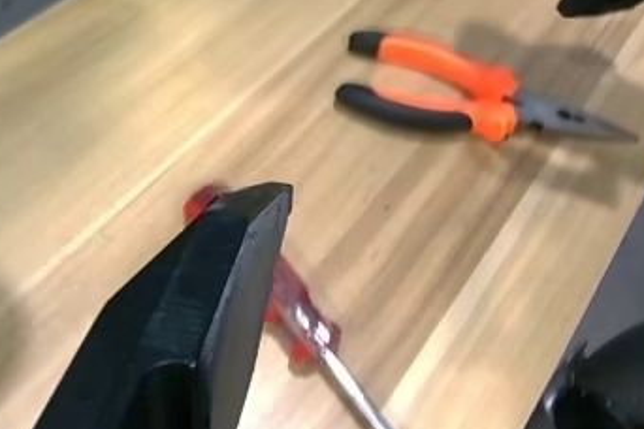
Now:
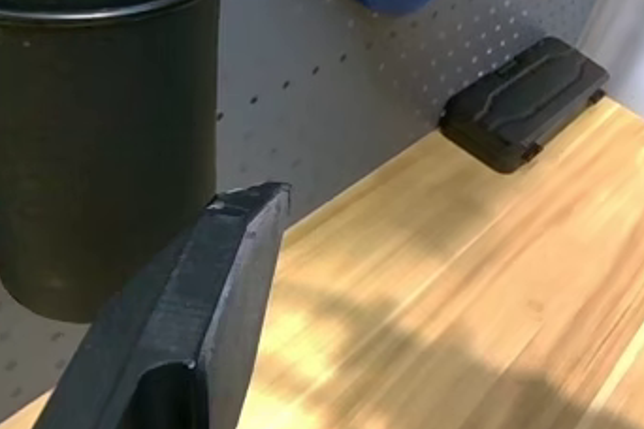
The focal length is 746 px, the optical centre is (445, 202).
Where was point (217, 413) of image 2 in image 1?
on the gripper
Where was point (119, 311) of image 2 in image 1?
on the gripper
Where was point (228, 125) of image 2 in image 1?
out of view
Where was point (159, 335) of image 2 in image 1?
on the gripper
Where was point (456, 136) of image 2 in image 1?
out of view
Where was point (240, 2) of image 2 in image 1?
out of view
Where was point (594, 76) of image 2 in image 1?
out of view
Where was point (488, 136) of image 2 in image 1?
out of view
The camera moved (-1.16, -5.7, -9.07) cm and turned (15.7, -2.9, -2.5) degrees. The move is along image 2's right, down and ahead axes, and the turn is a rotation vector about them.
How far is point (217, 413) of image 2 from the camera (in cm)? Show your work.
Same point in image 1: it moves with the camera, so can't triangulate
Depth by eye ≈ 8.6 cm
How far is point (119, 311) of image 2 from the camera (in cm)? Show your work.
Same point in image 1: it moves with the camera, so can't triangulate
Depth by eye ≈ 8.4 cm
